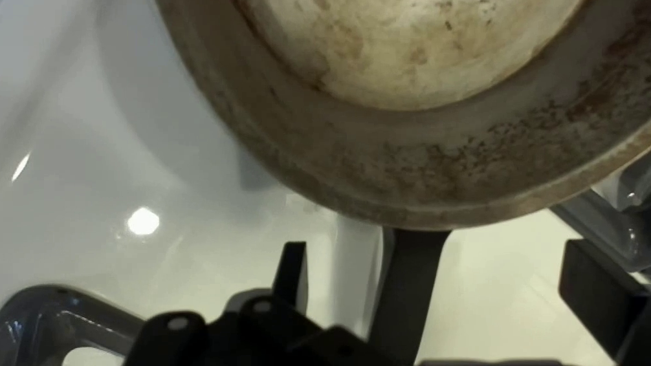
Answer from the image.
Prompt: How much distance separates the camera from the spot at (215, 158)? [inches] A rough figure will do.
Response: 7 in

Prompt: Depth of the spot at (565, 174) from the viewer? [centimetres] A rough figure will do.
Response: 13 cm

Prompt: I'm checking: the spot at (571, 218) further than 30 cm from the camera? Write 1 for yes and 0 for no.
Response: 0

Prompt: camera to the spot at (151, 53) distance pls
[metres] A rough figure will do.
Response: 0.17 m

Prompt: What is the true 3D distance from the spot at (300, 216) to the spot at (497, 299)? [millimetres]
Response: 110 mm

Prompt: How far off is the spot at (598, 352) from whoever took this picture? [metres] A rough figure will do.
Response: 0.25 m

